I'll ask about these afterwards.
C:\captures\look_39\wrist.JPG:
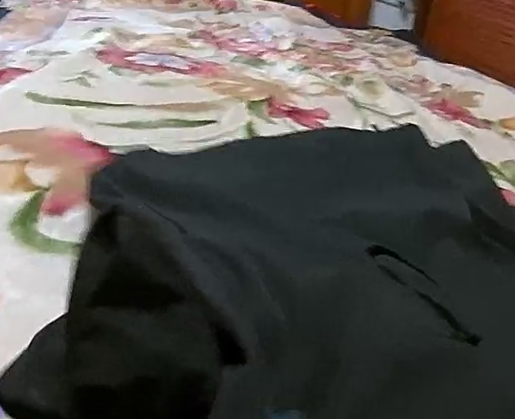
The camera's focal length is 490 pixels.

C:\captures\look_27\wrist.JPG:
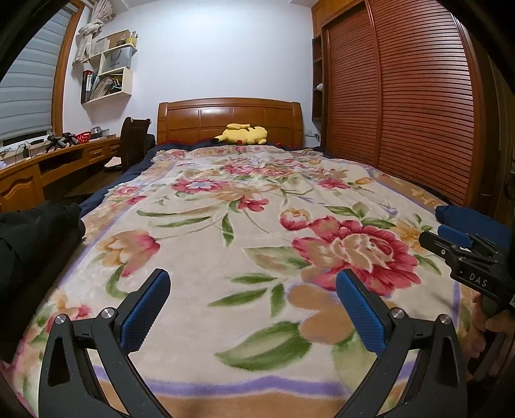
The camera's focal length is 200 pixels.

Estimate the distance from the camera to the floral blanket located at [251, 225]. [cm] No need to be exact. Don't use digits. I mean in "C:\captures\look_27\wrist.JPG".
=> Thirty-nine centimetres
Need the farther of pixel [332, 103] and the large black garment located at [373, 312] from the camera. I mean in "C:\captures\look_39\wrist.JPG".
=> Pixel [332, 103]
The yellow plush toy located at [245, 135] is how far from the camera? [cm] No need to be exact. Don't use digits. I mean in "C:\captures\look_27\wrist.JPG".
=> One hundred forty-three centimetres
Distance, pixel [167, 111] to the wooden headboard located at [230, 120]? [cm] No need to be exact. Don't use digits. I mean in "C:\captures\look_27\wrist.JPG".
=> Fifty-five centimetres
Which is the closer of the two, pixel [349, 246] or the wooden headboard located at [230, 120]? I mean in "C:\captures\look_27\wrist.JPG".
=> Pixel [349, 246]
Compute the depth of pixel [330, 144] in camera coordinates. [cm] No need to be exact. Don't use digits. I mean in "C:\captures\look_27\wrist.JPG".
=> One hundred forty-three centimetres
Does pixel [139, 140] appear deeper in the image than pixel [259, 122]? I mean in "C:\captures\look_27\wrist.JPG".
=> No
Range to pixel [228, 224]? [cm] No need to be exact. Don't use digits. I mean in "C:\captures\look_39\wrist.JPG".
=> Twenty-two centimetres
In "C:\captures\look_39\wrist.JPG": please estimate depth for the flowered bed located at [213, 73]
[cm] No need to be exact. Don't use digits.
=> Sixty-four centimetres
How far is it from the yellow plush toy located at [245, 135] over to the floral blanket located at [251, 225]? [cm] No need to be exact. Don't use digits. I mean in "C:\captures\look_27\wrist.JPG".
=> One hundred twenty-two centimetres
